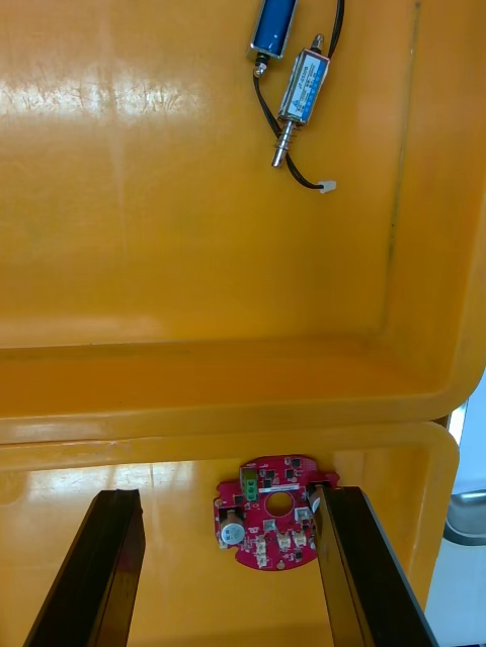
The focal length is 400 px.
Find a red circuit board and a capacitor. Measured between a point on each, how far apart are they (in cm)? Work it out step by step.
Red circuit board: at (289, 538), depth ~ 27.8 cm
Capacitor: at (232, 531), depth ~ 26.1 cm
Difference across the image ~ 4.3 cm
Depth difference = 27.8 - 26.1 = 1.7 cm
Distance = sqrt(difference across the image**2 + depth difference**2) = sqrt(4.3**2 + 1.7**2) = 4.6 cm
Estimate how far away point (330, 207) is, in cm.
22.0
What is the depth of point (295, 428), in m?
0.188
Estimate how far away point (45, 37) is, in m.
0.184
